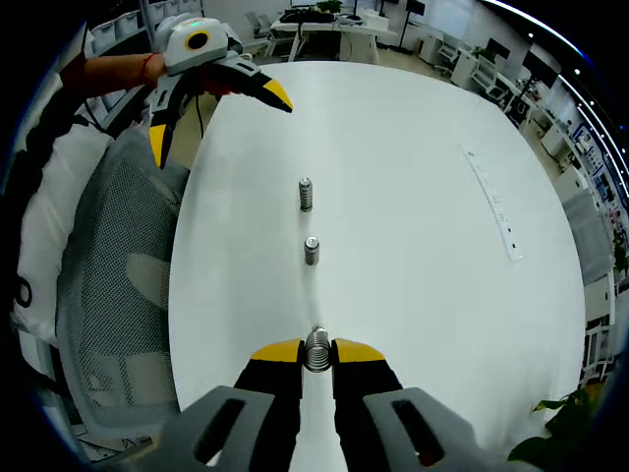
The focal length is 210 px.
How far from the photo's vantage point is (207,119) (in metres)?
1.501

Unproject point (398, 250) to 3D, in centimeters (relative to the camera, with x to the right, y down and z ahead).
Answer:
(10.7, 0.9, 26.4)

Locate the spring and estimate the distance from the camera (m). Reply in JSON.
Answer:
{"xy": [317, 349], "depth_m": 0.104}

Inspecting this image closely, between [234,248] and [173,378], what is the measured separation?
21.2 cm

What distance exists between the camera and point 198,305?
8.97 inches

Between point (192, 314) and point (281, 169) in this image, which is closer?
point (192, 314)

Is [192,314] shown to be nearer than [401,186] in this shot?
Yes

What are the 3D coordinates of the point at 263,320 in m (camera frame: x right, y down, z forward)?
(-0.065, 0.090, 0.227)

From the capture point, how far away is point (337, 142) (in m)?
0.337

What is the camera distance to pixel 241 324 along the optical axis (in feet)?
0.731

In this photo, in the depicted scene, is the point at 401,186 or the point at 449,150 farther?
the point at 449,150

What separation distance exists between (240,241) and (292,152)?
173 millimetres

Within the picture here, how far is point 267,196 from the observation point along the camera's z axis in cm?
29.0

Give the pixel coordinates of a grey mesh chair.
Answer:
(118, 285)

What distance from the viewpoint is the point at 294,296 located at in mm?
239

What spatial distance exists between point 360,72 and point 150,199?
669 mm

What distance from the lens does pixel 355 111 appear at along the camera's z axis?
38.1cm

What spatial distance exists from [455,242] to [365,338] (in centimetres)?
20.1

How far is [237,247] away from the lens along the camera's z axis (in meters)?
0.259
